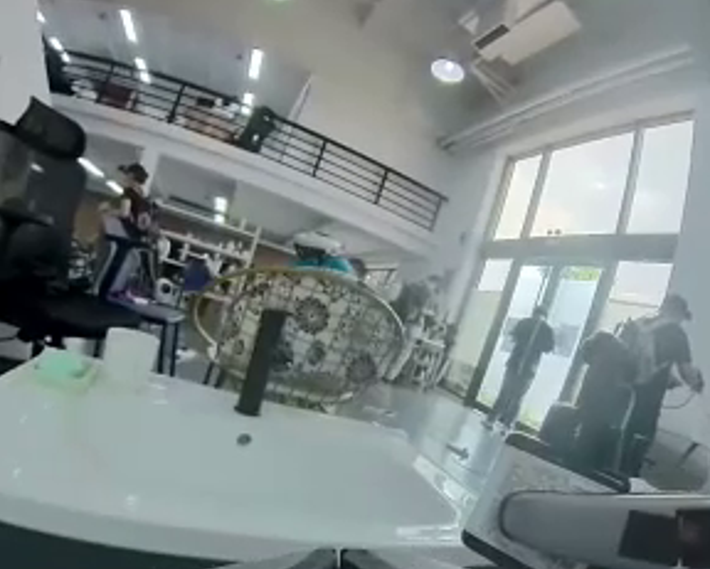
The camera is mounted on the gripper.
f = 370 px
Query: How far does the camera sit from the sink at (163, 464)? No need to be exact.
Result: ~32 cm
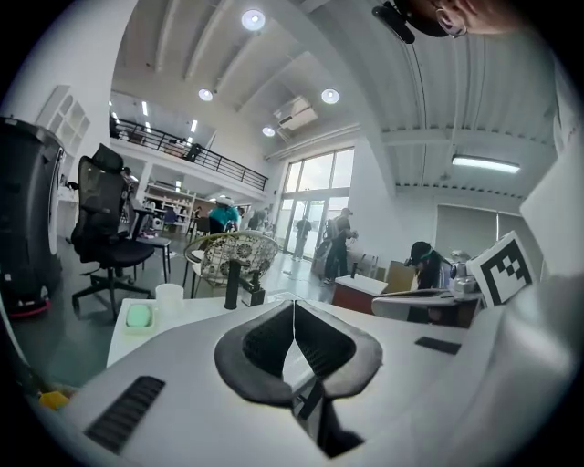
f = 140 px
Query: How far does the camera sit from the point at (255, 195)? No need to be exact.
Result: ~603 cm
